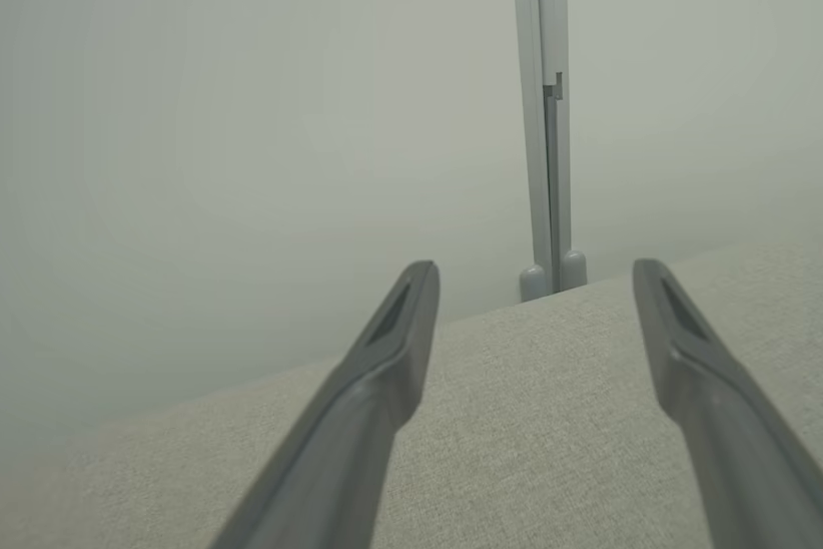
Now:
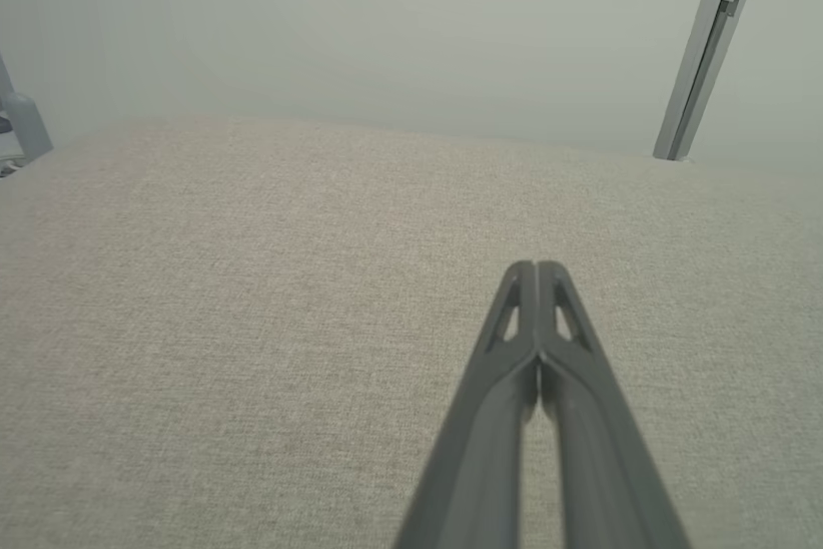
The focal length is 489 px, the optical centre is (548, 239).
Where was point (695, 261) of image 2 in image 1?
[650, 523]
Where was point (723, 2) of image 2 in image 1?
[546, 88]
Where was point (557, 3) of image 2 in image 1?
[361, 146]
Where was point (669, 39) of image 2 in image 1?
[504, 142]
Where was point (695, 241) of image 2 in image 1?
[636, 473]
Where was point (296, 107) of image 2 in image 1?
[66, 378]
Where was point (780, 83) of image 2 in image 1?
[635, 145]
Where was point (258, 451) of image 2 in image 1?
out of view
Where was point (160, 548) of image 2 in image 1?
out of view
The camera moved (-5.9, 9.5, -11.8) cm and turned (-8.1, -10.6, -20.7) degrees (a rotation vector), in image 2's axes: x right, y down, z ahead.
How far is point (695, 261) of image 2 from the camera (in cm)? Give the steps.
Same point in image 1: (650, 523)
Lens distortion: small
Without the rotation = (650, 523) rotated by (8.1, 10.6, 20.7) degrees = (642, 479)
Parallax in y = 479 - 261 = 218 px
Pixels from centre = 479 - 239 = 240 px
Depth = (focal length · move down - pixels from centre · move ahead) / parallax = (489 · 9.5 - 240 · (-11.8)) / 218 = (4645.5 - (-2832)) / 218 = 7477.5 / 218 = 34.3 cm
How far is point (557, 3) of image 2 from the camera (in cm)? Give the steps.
Same point in image 1: (361, 146)
Lens distortion: small
Without the rotation = (361, 146) rotated by (8.1, 10.6, 20.7) degrees = (508, 34)
Parallax in x = 508 - 557 = -49 px
Pixels from centre = 508 - 548 = -40 px
Depth = (focal length · move right - pixels from centre · move ahead) / parallax = (489 · (-5.9) - (-40) · (-11.8)) / (-49) = (-2885.1 - 472) / (-49) = -3357.1 / (-49) = 68.5 cm
